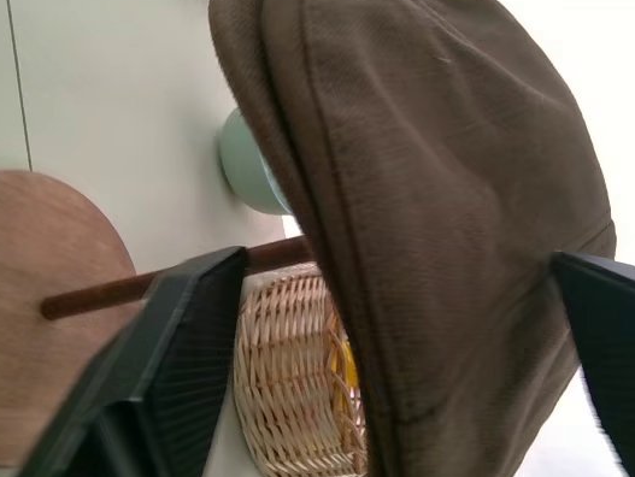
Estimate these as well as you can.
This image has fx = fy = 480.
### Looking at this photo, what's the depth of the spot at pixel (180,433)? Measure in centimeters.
6.8

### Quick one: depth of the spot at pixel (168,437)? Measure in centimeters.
6.5

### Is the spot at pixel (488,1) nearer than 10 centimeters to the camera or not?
No

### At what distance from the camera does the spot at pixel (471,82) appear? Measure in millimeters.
118

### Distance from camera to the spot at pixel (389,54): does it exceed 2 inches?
Yes

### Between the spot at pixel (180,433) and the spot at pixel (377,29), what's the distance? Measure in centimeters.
8.7

